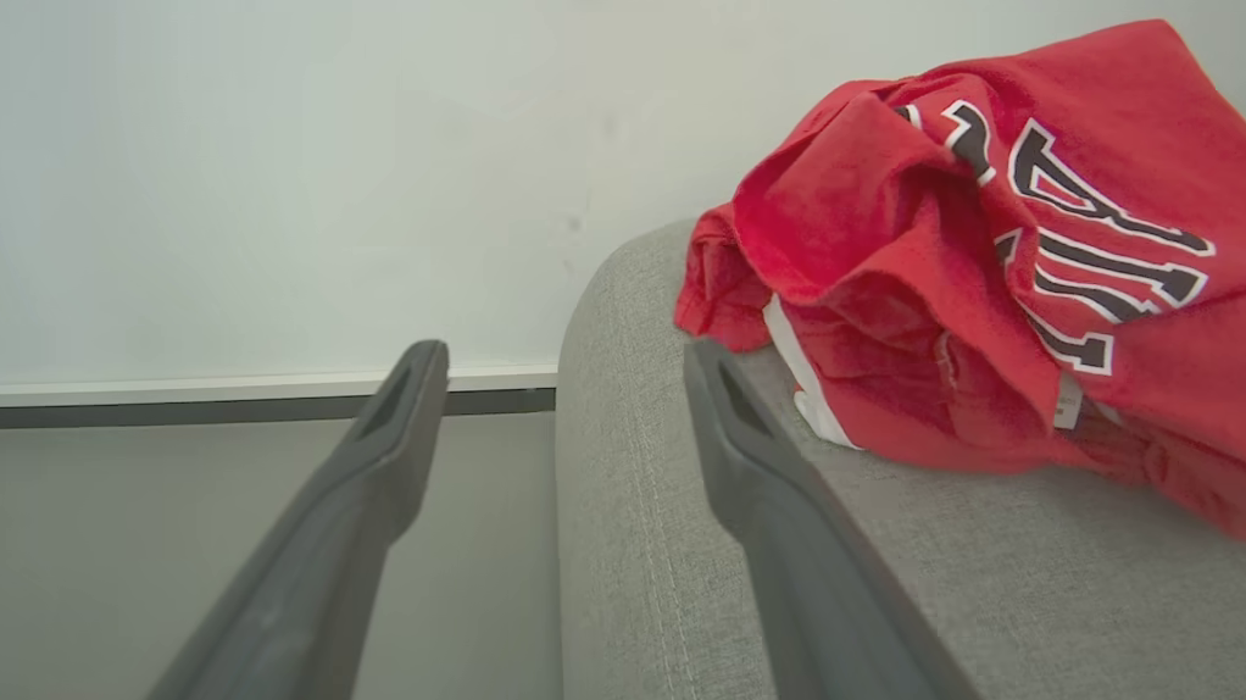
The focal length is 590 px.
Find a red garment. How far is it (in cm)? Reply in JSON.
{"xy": [1022, 217], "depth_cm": 17.8}
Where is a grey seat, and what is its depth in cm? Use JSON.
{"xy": [1114, 620], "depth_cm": 17.5}
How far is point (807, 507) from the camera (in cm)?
7.3
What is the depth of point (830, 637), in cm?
6.0
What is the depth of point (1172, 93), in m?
0.192
